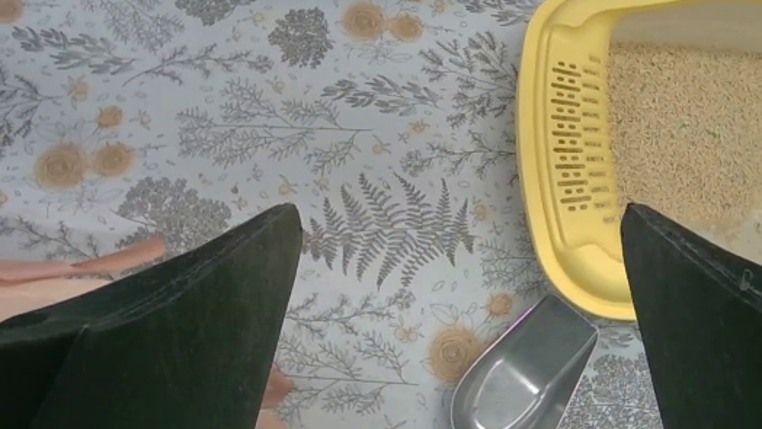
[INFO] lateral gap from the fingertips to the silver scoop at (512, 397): 40 mm to the right
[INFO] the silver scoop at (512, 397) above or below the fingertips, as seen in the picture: below
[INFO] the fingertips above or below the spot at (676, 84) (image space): below
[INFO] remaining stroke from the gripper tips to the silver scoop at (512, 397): 62 mm
